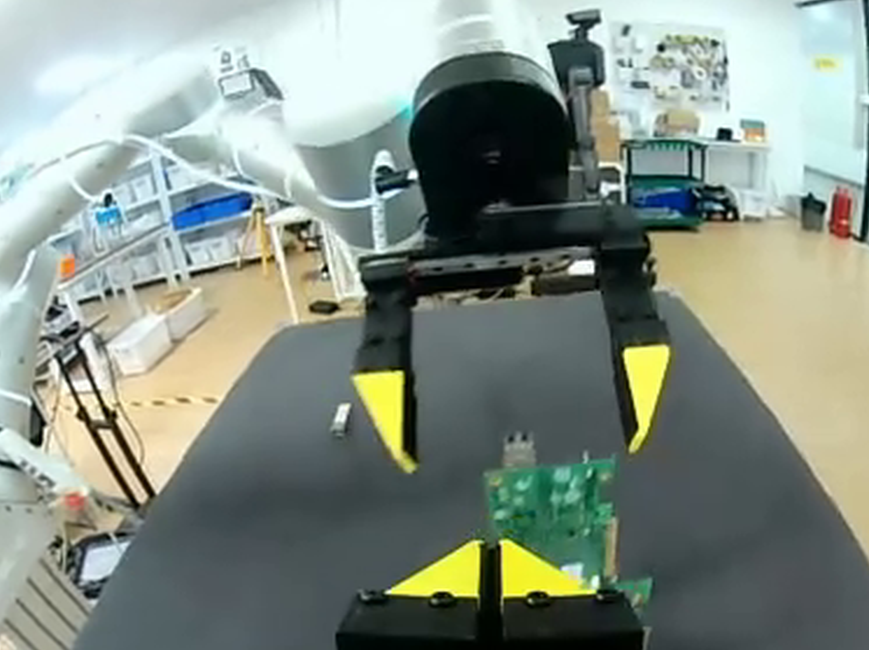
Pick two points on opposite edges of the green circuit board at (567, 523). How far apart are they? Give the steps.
True size ≈ 6.7 cm
Edge pixels: (491, 527), (615, 522)
Apparent size = √((615 − 491)² + (527 − 522)²) = 124 px
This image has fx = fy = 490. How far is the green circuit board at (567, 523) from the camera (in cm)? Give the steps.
Distance from the camera = focal length × true size / apparent size = 490 × 6.7 / 124 = 26.5 cm
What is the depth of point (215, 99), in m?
0.507
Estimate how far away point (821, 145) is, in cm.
368.4
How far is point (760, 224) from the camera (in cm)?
377.8
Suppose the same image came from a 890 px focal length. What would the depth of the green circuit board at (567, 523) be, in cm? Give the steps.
Distance from the camera = focal length × true size / apparent size = 890 × 6.7 / 124 = 48.1 cm
